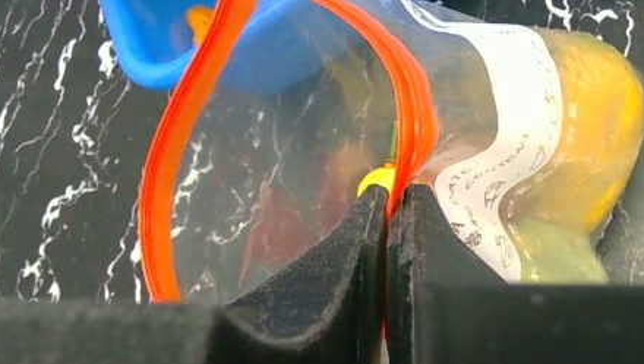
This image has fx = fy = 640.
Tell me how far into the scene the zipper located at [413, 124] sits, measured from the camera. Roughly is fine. 14 cm
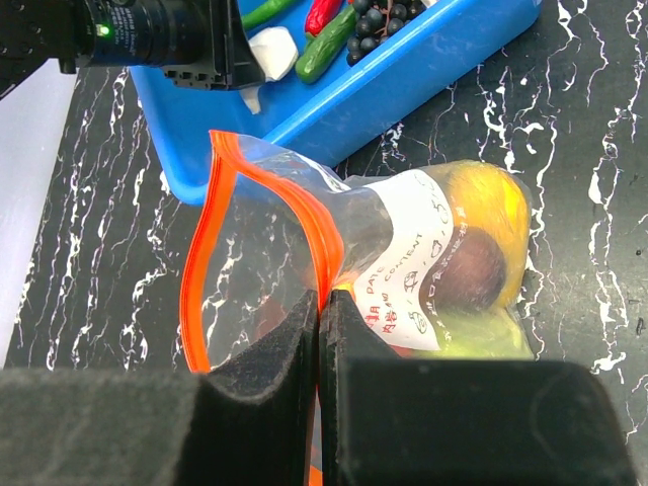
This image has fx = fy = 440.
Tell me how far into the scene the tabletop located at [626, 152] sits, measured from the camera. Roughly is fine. 34 cm
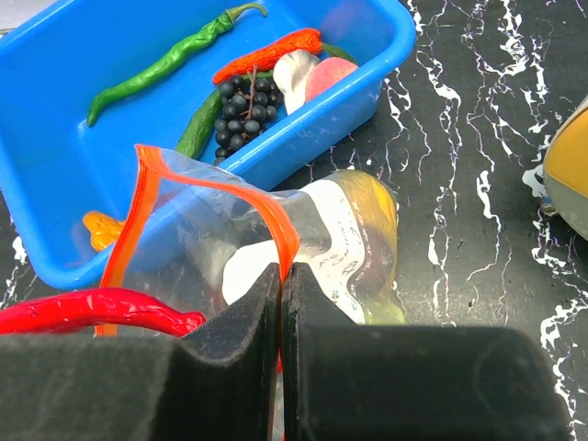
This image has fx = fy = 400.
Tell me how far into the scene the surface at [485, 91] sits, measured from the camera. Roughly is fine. 44 cm
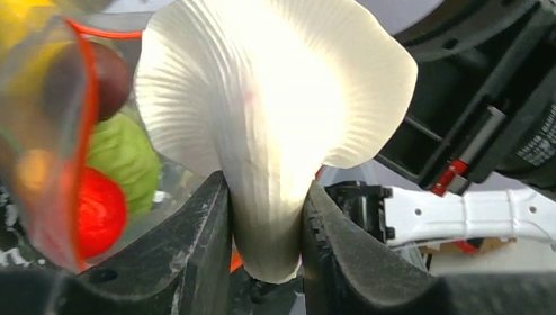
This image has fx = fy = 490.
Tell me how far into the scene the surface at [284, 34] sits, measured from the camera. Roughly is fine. 13 cm
